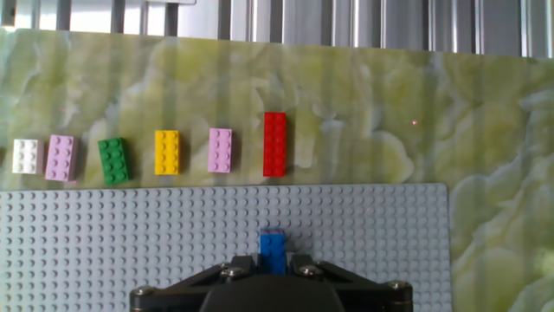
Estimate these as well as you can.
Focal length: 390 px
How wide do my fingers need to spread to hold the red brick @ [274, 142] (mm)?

16 mm.

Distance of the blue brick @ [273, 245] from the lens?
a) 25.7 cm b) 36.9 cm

a

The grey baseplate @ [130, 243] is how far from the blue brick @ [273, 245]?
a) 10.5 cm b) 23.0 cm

a

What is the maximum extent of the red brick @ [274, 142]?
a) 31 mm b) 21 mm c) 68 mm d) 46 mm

d

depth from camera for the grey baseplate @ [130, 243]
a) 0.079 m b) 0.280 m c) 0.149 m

b

